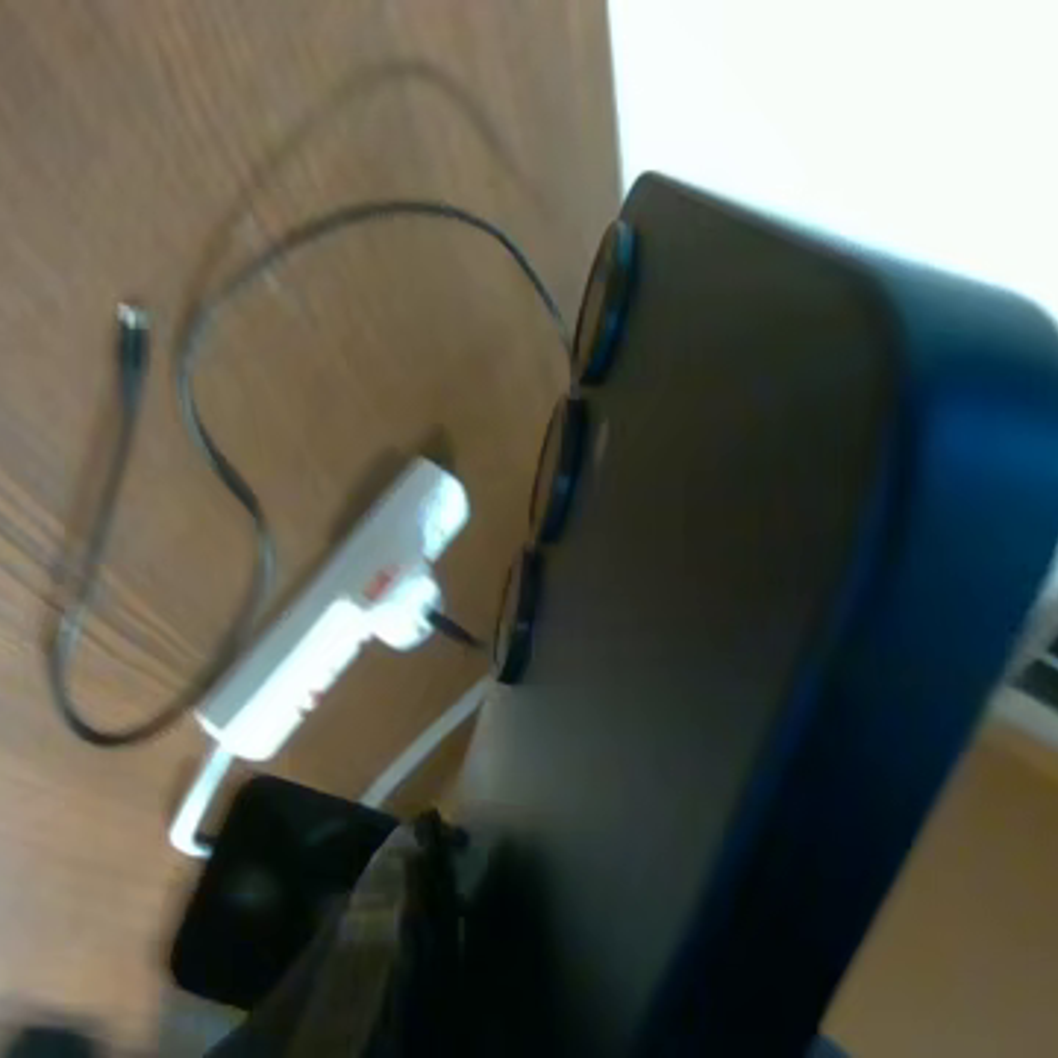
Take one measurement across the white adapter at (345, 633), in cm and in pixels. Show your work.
Real size: about 26.8 cm
Edges: (171, 830), (465, 498)
Size in pixels = sqrt((465 - 171)^2 + (830 - 498)^2) = 443 px
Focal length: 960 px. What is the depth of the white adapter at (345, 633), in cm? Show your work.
Distance from the camera = focal length * real size / size in pixels = 960 * 26.8 / 443 = 58.1 cm
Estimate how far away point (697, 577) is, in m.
0.062
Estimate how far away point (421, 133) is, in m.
0.447
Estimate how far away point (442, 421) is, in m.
0.591
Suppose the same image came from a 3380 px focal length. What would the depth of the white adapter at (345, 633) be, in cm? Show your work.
Distance from the camera = focal length * real size / size in pixels = 3380 * 26.8 / 443 = 204.5 cm
